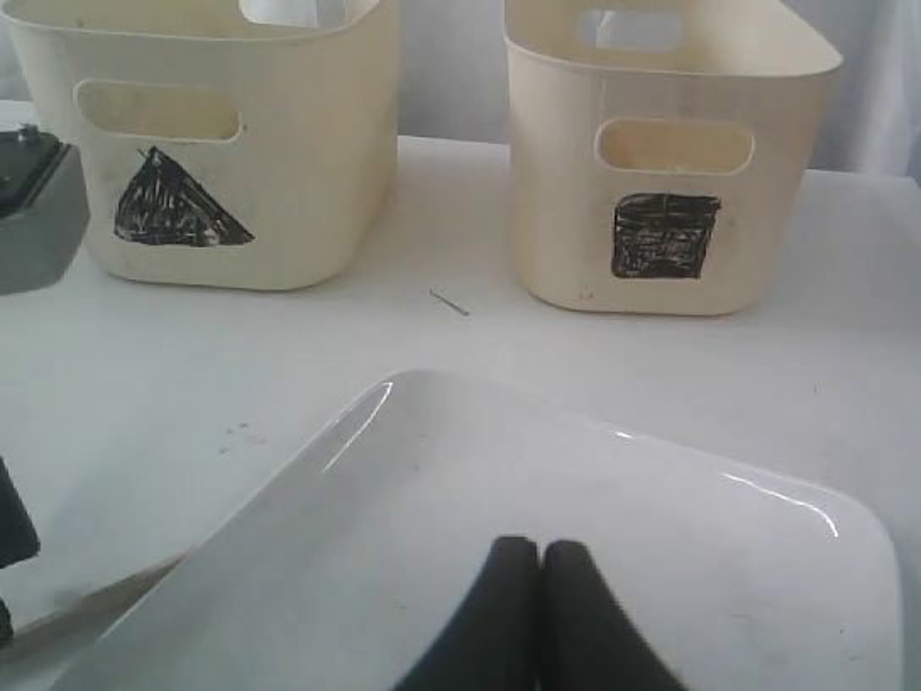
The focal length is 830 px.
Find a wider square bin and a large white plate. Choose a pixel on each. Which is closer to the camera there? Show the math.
Wider square bin: at (640, 224), depth ≈ 46.4 cm
Large white plate: at (757, 576), depth ≈ 34.4 cm
Depths: 34.4 < 46.4
Answer: large white plate
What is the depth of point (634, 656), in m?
0.085
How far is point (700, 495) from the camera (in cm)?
38.1
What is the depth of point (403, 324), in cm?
49.6
